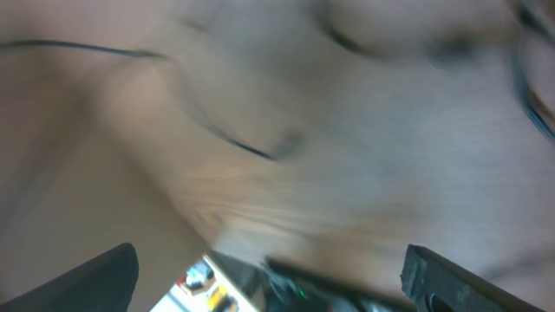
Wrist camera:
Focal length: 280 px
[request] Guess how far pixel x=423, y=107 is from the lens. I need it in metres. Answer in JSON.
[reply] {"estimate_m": 0.163}
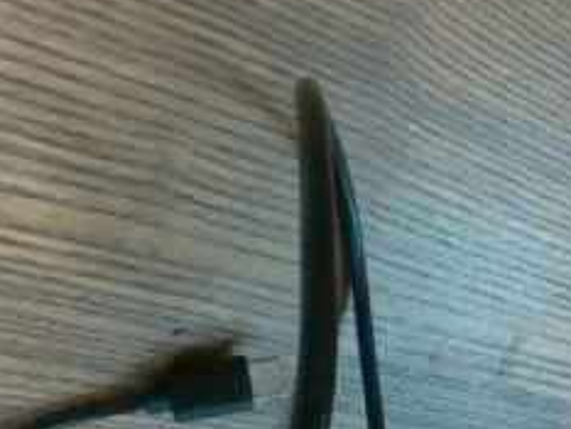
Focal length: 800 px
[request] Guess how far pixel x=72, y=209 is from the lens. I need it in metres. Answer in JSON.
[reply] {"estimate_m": 0.138}
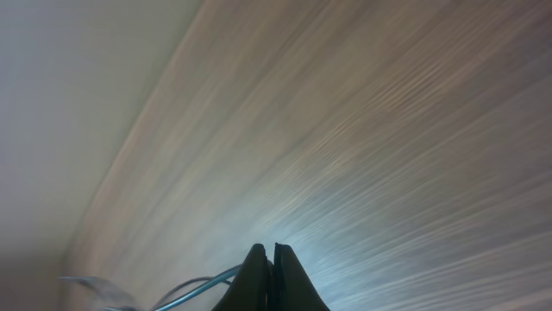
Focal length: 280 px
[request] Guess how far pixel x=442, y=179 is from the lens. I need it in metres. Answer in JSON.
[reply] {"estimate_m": 0.182}
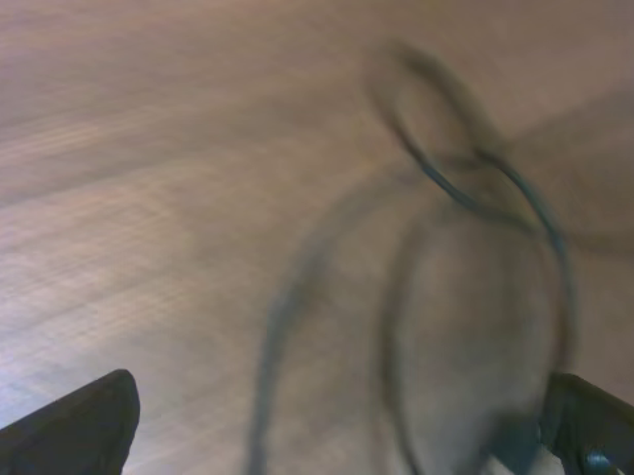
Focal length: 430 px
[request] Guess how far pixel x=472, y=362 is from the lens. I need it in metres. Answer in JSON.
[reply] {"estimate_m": 0.163}
